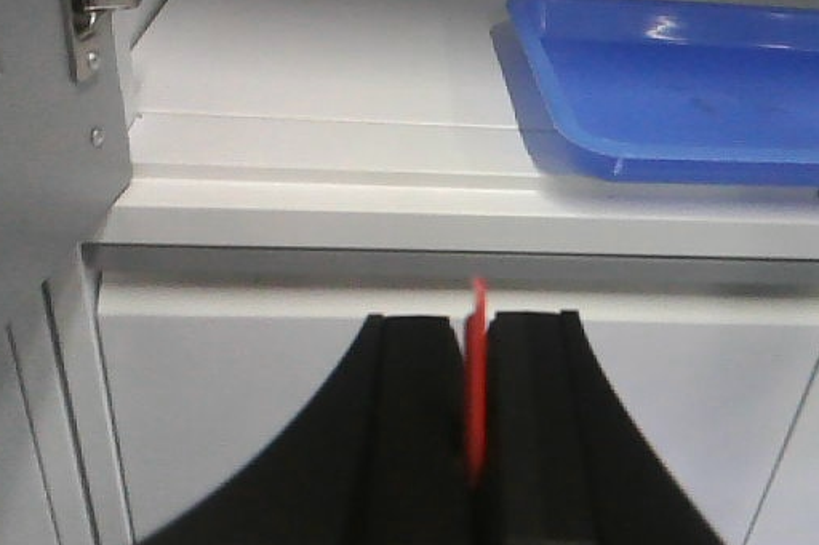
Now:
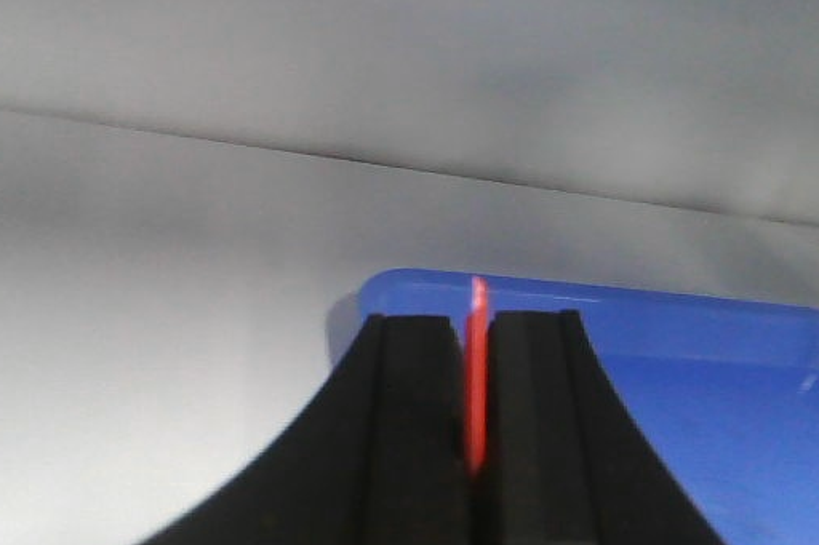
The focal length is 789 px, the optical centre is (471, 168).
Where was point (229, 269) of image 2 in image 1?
[429, 12]
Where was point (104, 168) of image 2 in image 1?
out of view
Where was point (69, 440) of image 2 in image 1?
[356, 69]
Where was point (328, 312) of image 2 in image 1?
[491, 32]
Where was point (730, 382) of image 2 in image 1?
[779, 57]
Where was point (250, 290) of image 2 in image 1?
[442, 20]
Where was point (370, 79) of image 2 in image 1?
out of view
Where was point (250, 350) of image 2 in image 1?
[446, 43]
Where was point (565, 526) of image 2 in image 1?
on the gripper
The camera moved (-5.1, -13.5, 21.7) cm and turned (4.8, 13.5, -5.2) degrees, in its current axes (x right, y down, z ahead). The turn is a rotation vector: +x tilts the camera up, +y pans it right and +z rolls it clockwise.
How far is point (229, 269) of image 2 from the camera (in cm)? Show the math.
Same point in image 1: (429, 12)
Lens distortion: small
With the camera's turn undone = (429, 12) rotated by (-4.8, -13.5, 5.2) degrees = (251, 63)
Parallax in y = 63 - 269 = -206 px
Pixels from centre = 63 - 168 = -105 px
Depth = (focal length · move down - pixels from centre · move ahead) / parallax = (789 · (-13.5) - (-105) · 21.7) / (-206) = (-10651.5 - (-2278.5)) / (-206) = -8373 / (-206) = 40.6 cm
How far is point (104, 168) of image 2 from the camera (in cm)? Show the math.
Same point in image 1: out of view, so can't triangulate
Depth ≈ 45.7 cm
